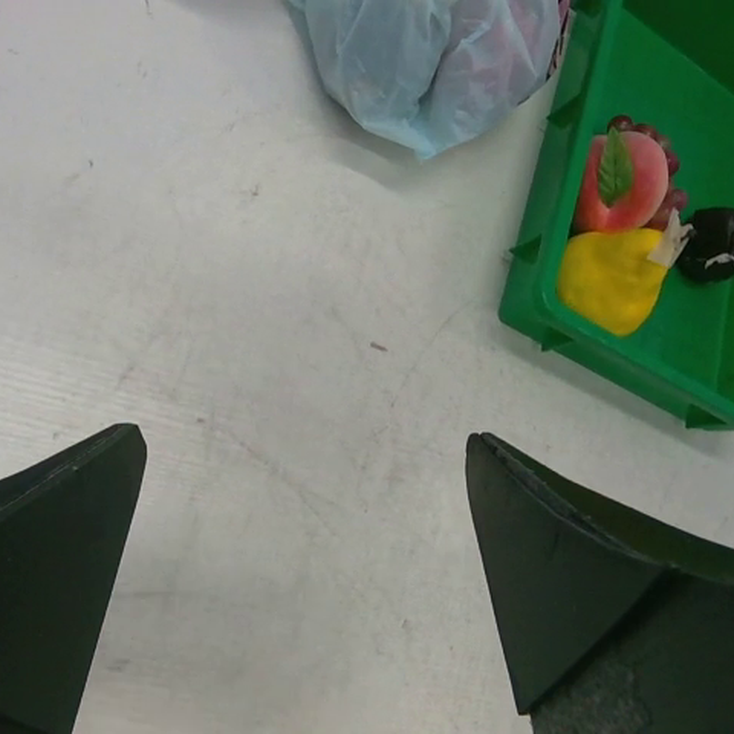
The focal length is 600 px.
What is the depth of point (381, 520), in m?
0.368
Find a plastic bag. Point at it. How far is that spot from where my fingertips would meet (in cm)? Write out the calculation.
Where the fingertips would meet: at (302, 443), depth ≈ 14.9 cm
Plastic bag: at (428, 72), depth ≈ 35.7 cm
Ahead = object depth − fingertip depth = 35.7 − 14.9 = 20.8 cm
Right of the fingertips ≈ 6.9 cm
Down from the fingertips ≈ -19.7 cm
Straight-line distance = √(ahead² + right² + down²) = √(20.8² + 6.9² + (-19.7)²) = 29.5 cm
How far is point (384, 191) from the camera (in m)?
0.409
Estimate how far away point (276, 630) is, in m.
0.333
